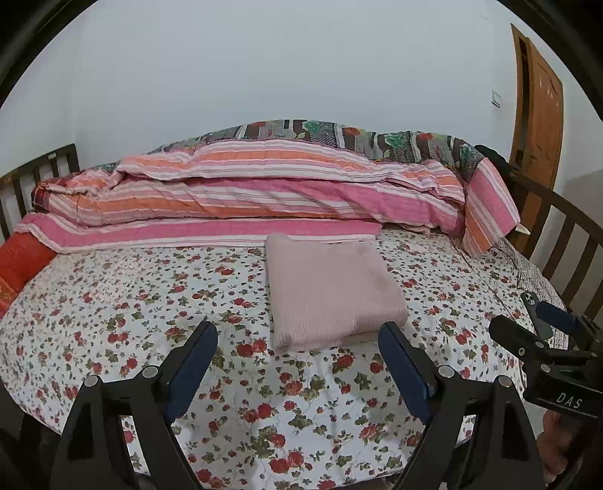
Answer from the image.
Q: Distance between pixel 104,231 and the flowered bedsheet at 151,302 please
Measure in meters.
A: 0.403 metres
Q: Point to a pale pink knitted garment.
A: 332,290
